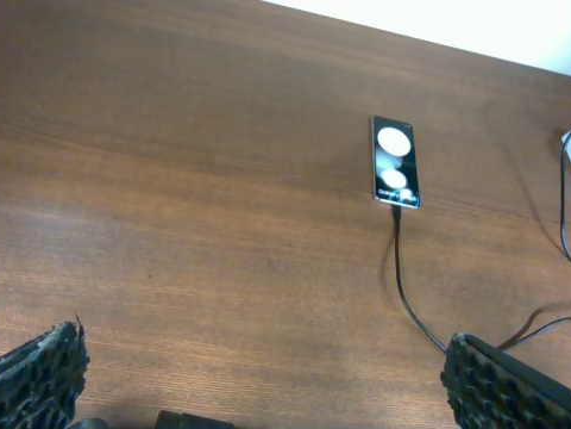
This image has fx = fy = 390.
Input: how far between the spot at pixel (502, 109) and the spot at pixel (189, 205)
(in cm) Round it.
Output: 63 centimeters
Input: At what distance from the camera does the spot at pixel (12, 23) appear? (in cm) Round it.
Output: 56 centimeters
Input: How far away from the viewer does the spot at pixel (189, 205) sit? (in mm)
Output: 487 millimeters
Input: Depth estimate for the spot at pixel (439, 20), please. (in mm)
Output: 767 millimeters
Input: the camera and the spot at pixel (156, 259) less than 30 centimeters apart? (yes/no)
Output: no
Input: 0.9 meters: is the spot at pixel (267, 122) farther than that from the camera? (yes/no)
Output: no
